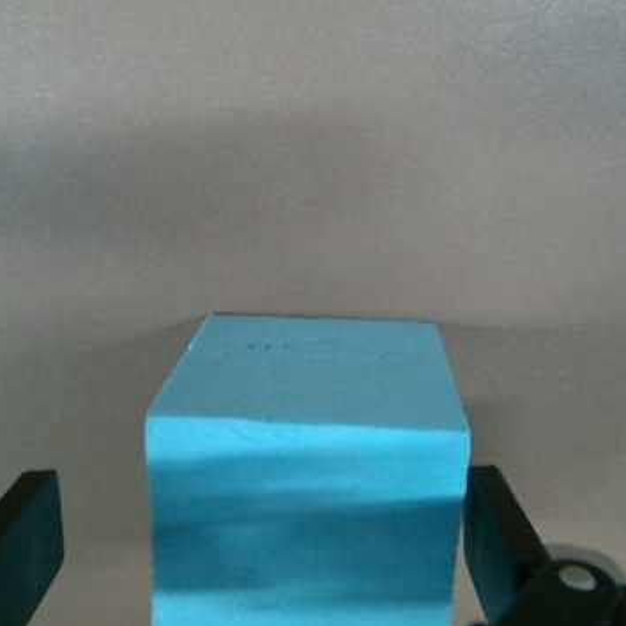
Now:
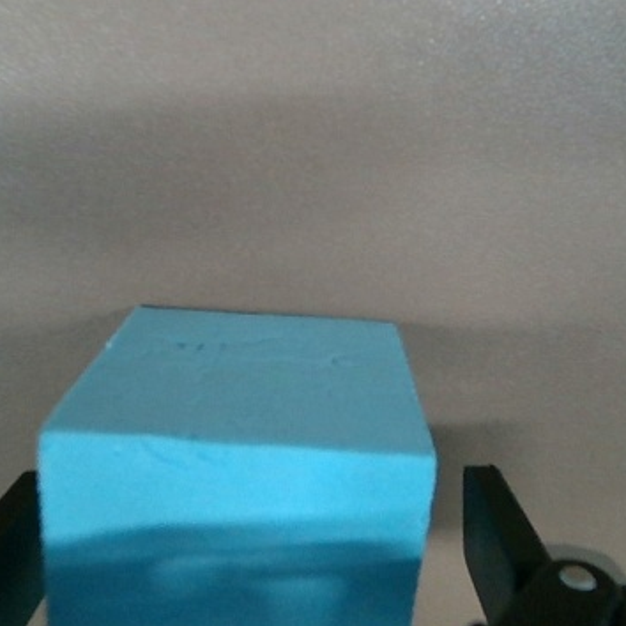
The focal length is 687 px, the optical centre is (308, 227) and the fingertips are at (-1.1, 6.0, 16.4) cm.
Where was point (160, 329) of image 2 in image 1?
[232, 333]
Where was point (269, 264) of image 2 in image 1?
[322, 274]
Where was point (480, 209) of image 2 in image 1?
[506, 220]
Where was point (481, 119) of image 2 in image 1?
[505, 141]
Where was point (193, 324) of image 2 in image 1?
[260, 328]
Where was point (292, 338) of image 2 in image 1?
[345, 338]
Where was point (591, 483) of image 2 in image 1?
[615, 463]
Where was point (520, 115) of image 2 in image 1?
[540, 137]
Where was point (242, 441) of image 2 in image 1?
[309, 422]
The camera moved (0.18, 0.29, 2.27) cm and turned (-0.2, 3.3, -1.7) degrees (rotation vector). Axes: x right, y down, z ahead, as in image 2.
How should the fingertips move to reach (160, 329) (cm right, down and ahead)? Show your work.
Same point in image 1: (232, 333)
Lens distortion: small
With the camera's turn undone = (232, 333) rotated by (0.2, -3.3, 1.7) degrees = (189, 328)
Shift in x = 189 − 160 = 29 px
Pixels from centre = 189 − 308 = -119 px
Depth = (focal length × move right − pixels from centre × move ahead) / shift = (687 × 0.18 − (-119) × 2.27) / 29 = (123.66 − (-270.13)) / 29 = 393.79 / 29 = 13.6 cm
Right of the camera = (x − centre x) × depth / focal length = (160 − 308) × 13.6 / 687 = -2.9 cm
Down from the camera = (y − centre y) × depth / focal length = (329 − 227) × 13.6 / 687 = 2.0 cm
From the fingertips = (right, down, depth) − fingertips = (-2.9, 2.0, 13.6) − (-1.1, 6.0, 16.4) = (-1.8, -4.0, -2.8) cm
Is that point where the fingertips would close? no
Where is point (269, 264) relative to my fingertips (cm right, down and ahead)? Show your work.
Same point in image 1: (322, 274)
Lens distortion: small
With the camera's turn undone = (322, 274) rotated by (0.2, -3.3, 1.7) degrees = (281, 271)
Shift in x = 281 − 269 = 12 px
Pixels from centre = 281 − 308 = -27 px
Depth = (focal length × move right − pixels from centre × move ahead) / shift = (687 × 0.18 − (-27) × 2.27) / 12 = (123.66 − (-61.29)) / 12 = 184.95 / 12 = 15.4 cm
Right of the camera = (x − centre x) × depth / focal length = (269 − 308) × 15.4 / 687 = -0.9 cm
Down from the camera = (y − centre y) × depth / focal length = (264 − 227) × 15.4 / 687 = 0.8 cm
From the fingertips = (right, down, depth) − fingertips = (-0.9, 0.8, 15.4) − (-1.1, 6.0, 16.4) = (0.2, -5.2, -1.0) cm
Is that point where the fingertips would close? no
